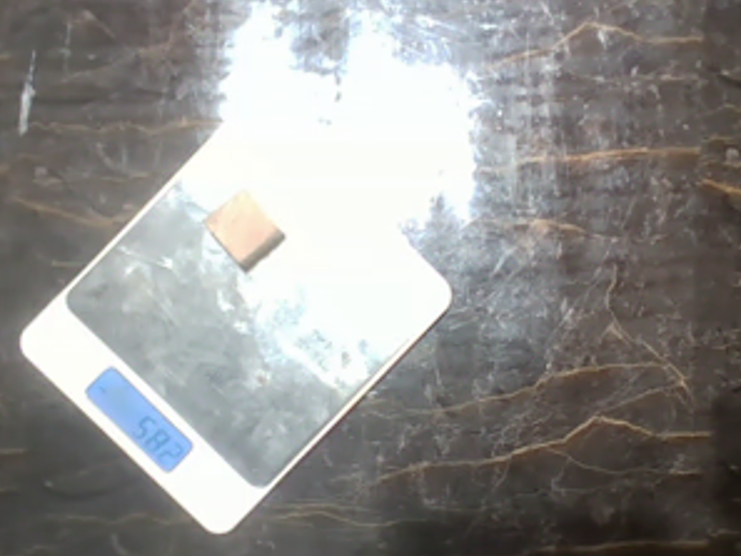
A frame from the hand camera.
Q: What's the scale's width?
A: about 125 mm
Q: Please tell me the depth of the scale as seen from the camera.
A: about 415 mm
